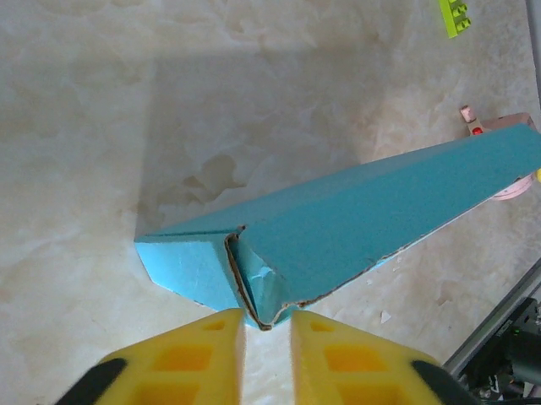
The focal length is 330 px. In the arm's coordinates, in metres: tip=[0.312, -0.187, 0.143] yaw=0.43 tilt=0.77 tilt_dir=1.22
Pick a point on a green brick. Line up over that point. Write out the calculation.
Green brick: at (455, 15)
Where the gripper would land: (262, 324)
Offset right in the picture: about 0.326 m
Offset up in the picture: about 0.271 m
Picture right, in the arm's axes = (cos(yaw), sin(yaw)) = (cos(0.43), sin(0.43)) = (0.909, 0.417)
Picture up, in the arm's axes = (-sin(yaw), cos(yaw)) = (-0.417, 0.909)
Move = offset right * picture right + offset up * picture up = 0.326 * (0.909, 0.417) + 0.271 * (-0.417, 0.909) = (0.183, 0.382) m
Target = tip + move = (0.312, -0.187) + (0.183, 0.382) = (0.495, 0.195) m
Distance to move = sqrt(0.183^2 + 0.382^2) = 0.424 m
Lined up before the move (within 0.02 m)? 0.424 >= 0.02, so no
